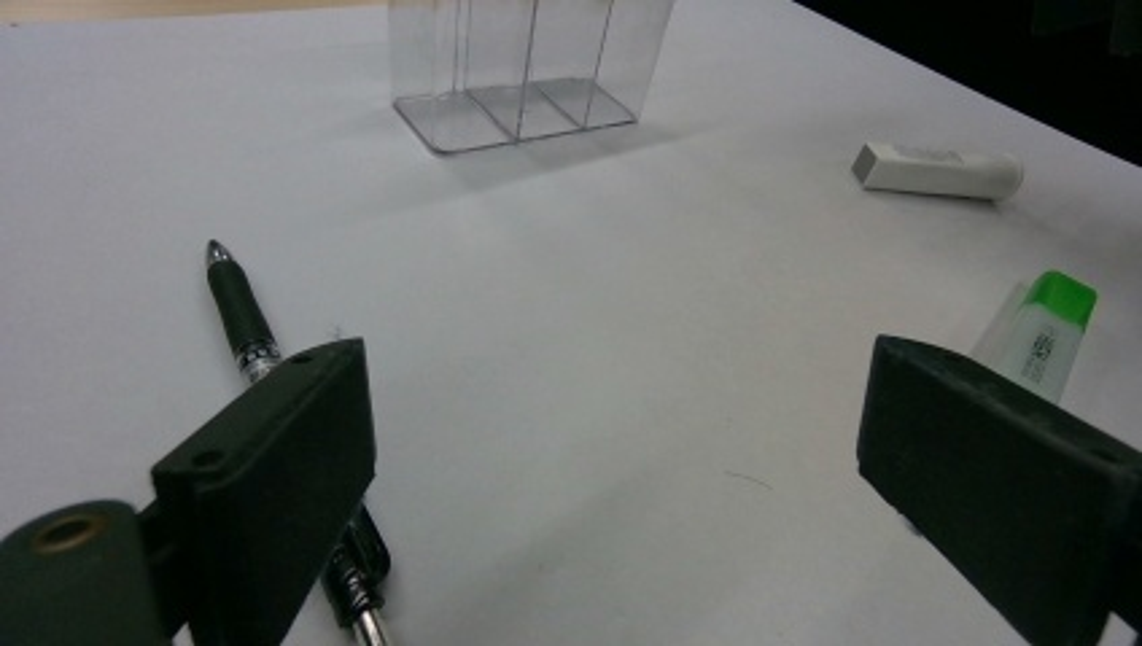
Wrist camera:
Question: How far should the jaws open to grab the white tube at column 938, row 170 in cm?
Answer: My estimate is 2.3 cm.

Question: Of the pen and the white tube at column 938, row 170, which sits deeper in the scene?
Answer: It would be the white tube.

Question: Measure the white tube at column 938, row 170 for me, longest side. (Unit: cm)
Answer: Maybe 9.4 cm.

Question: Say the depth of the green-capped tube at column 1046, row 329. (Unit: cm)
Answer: 24.0 cm.

